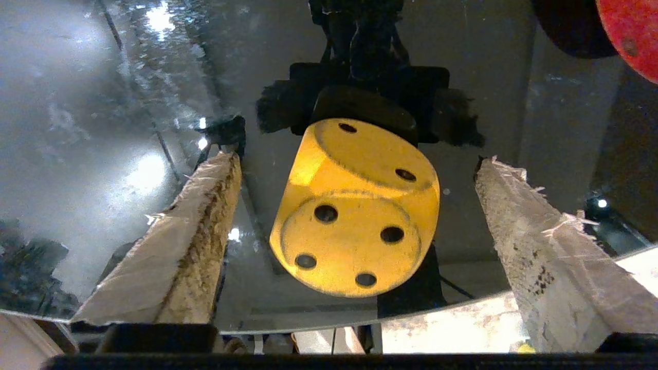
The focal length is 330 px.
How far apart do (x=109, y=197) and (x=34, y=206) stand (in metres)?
0.047

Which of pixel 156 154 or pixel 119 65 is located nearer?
pixel 119 65

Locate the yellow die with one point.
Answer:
[354,210]

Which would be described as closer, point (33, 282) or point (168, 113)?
point (168, 113)

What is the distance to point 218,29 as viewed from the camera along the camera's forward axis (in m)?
0.139

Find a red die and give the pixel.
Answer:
(630, 36)

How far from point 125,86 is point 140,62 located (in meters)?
0.015

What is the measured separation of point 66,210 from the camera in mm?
190

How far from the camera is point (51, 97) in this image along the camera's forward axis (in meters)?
0.156

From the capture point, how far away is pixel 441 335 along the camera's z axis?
858mm

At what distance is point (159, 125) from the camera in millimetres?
162

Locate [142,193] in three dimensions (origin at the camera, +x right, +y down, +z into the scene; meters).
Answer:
(-0.103, 0.003, 0.182)

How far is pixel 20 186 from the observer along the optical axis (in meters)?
0.182

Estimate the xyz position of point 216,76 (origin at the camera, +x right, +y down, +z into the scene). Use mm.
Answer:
(-51, -50, 149)

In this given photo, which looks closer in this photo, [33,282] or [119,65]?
[119,65]

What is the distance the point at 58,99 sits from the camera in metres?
0.156

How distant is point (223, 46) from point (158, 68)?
3.2 cm

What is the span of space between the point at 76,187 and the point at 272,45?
13.6cm

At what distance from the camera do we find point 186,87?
15.2 cm
